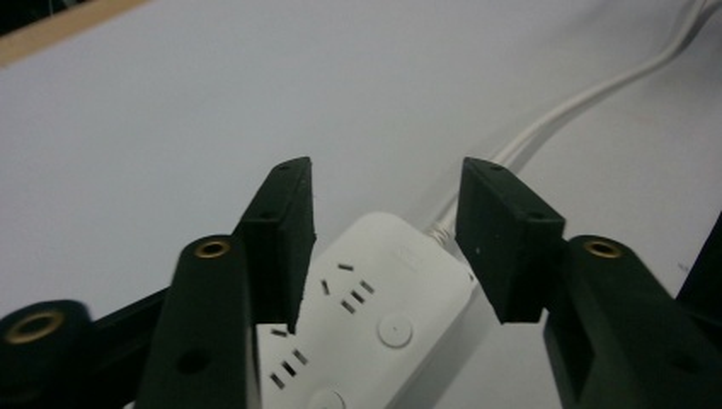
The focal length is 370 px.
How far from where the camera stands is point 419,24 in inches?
13.75

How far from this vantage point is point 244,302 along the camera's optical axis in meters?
0.06

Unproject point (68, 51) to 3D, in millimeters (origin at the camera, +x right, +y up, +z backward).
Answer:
(-281, 147, -353)

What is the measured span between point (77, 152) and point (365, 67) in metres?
0.23

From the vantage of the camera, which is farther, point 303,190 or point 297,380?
point 297,380

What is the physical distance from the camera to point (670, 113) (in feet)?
0.87

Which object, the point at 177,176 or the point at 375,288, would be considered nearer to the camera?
the point at 375,288

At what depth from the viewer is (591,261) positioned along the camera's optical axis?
7.1cm

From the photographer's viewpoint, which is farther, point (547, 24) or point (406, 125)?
point (547, 24)

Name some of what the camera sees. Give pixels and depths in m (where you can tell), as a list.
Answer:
- white cable (588, 103)
- power strip (375, 314): 0.164 m

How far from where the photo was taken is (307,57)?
328 mm

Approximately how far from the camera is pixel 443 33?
0.34 meters

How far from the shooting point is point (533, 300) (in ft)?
0.27

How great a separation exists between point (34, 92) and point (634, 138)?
1.576 ft

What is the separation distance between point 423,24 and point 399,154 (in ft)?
0.55

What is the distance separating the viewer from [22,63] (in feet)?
1.14

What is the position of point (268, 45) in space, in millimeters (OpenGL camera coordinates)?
(-85, 148, -342)

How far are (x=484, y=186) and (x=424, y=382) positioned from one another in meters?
0.12
